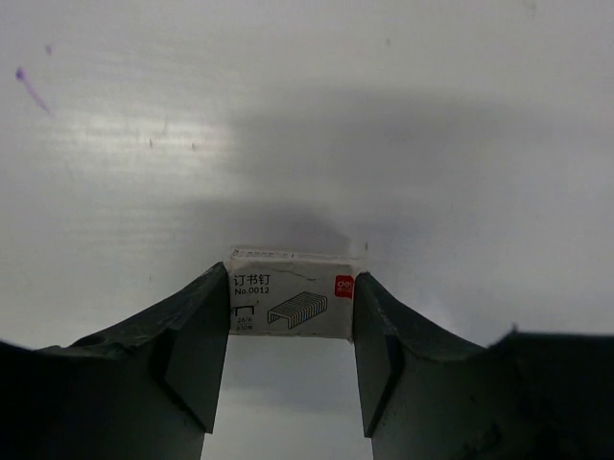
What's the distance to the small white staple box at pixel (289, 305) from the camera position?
0.136 m.
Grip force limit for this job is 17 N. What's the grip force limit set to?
It's set to 17 N.
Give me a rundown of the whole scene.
Two black gripper fingers come in from the bottom corners and hold a small printed box of staples between them. Behind it is a plain pale grey-white surface with soft shadows, a few small dark specks and a purple mark near the top left. Nothing else is lying around.
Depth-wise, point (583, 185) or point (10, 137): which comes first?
Point (10, 137).
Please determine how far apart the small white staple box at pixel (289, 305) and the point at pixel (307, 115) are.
0.072 m.
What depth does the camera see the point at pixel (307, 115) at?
0.144 m.
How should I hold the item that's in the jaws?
Grip it lightly by its two ends so the thin box doesn't get crushed.
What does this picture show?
A black two-finger gripper holding a small box of staples over a mostly bare, pale surface.
